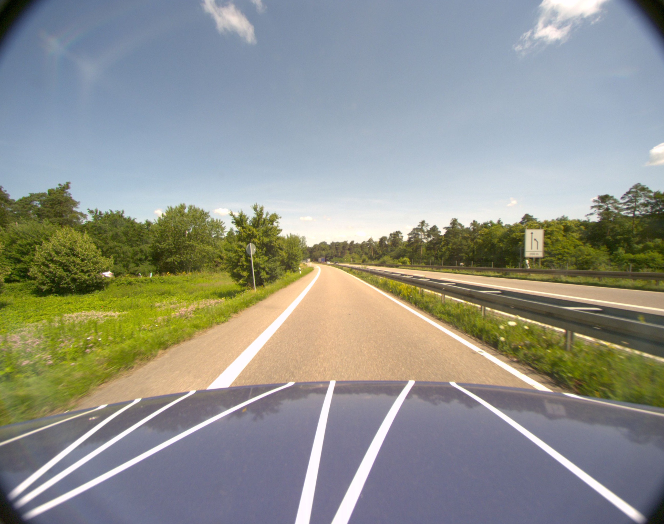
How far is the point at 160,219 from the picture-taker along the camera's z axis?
4476 centimetres

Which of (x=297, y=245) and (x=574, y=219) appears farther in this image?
(x=574, y=219)

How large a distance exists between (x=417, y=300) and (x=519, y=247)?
248 ft

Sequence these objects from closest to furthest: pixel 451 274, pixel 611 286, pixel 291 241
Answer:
pixel 611 286 < pixel 451 274 < pixel 291 241

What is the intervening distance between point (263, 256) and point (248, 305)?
1015 centimetres

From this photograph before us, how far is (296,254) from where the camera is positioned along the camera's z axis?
3475cm

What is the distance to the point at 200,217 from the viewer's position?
1838 inches

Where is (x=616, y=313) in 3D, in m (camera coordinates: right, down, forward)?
(8.00, 1.37, 6.59)

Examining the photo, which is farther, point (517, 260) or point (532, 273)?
point (517, 260)

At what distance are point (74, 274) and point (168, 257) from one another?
26495mm

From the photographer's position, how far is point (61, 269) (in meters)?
22.5

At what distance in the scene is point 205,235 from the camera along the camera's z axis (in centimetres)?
4618

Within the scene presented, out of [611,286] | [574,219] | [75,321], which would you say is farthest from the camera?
[574,219]

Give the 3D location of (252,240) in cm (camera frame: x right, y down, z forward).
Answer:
(-619, -181, 1791)

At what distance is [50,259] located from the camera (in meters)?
22.3

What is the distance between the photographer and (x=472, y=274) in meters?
21.4

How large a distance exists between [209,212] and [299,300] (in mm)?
45084

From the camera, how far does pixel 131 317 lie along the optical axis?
13819 mm

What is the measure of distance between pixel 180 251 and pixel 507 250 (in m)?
86.1

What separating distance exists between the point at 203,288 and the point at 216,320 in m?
20.5

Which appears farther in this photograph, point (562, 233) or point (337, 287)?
point (562, 233)

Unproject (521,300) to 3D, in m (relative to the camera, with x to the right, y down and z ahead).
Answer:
(7.24, 1.37, 8.95)

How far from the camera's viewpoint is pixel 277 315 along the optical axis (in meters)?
7.65
